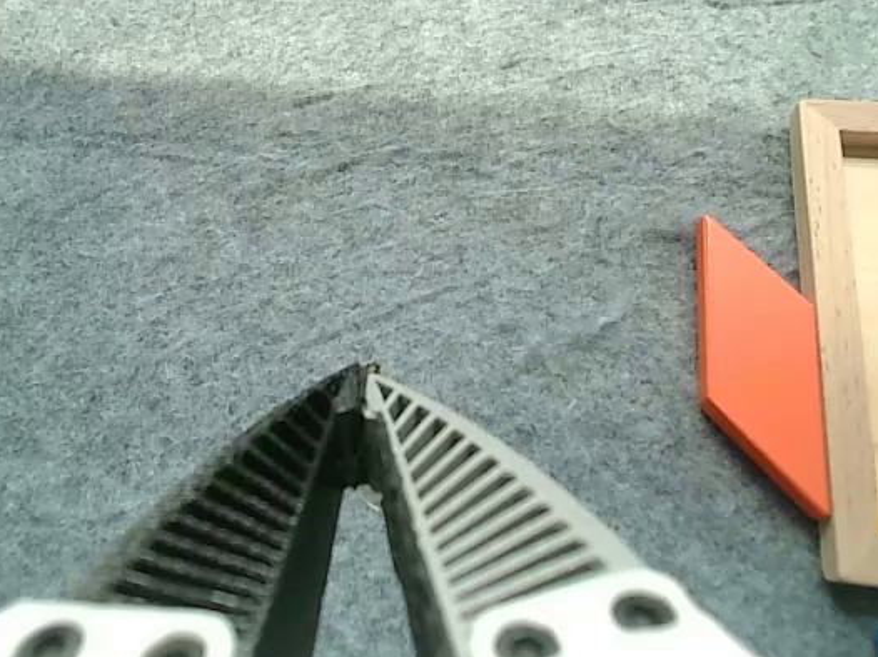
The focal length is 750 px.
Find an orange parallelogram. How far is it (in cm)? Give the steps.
Pixel: (756, 361)
Opposite edges: (698, 372), (817, 363)
Span in pixels = √((817 - 698)² + (372 - 363)²) = 119 px
Real span ≈ 2.6 cm
Distance from the camera = focal length × real span / span in pixels = 750 × 2.6 / 119 = 16.4 cm
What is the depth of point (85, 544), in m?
0.181
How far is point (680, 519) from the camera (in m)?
0.171
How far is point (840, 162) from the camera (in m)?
0.190
